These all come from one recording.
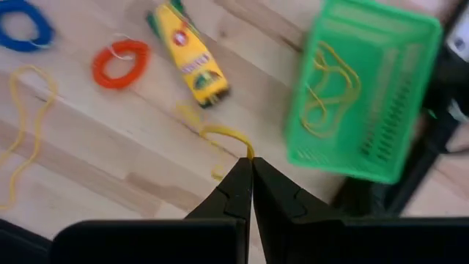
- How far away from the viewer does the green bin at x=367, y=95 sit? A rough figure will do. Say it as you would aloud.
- twenty-seven centimetres
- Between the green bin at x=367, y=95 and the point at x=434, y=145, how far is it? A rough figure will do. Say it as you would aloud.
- ten centimetres
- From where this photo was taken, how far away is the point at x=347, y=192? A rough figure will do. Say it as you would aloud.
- twenty-seven centimetres
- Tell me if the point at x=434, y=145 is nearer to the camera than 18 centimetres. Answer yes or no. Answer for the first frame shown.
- no
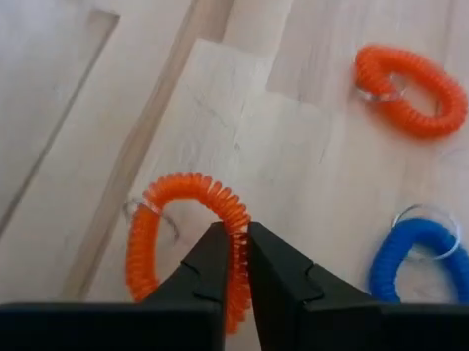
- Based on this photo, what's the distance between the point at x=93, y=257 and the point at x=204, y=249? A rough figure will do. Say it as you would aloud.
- seven centimetres
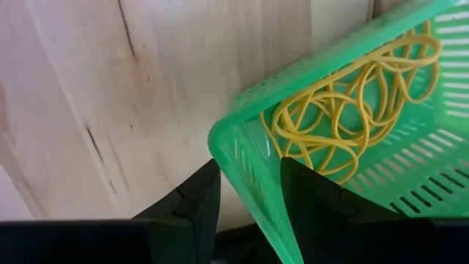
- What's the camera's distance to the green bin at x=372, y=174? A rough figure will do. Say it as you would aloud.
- seventeen centimetres
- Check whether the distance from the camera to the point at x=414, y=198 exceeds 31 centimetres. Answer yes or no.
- no
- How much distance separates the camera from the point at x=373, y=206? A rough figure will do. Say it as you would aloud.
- seven centimetres
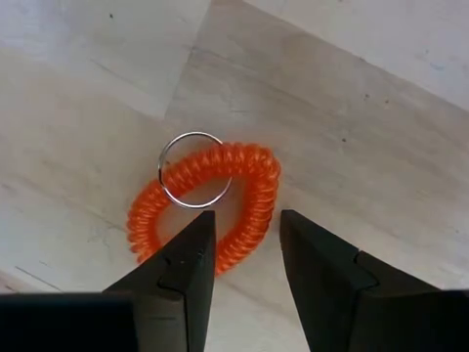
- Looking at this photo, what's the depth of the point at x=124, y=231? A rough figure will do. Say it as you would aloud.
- thirteen centimetres
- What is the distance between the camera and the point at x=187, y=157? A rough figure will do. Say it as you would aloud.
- eleven centimetres
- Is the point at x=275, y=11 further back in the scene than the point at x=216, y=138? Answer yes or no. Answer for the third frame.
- yes
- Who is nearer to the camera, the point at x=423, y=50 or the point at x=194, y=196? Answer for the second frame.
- the point at x=194, y=196
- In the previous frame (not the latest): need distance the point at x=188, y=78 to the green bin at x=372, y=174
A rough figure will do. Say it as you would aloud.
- fourteen centimetres
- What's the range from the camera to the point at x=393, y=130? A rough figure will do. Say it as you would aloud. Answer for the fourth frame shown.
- eleven centimetres
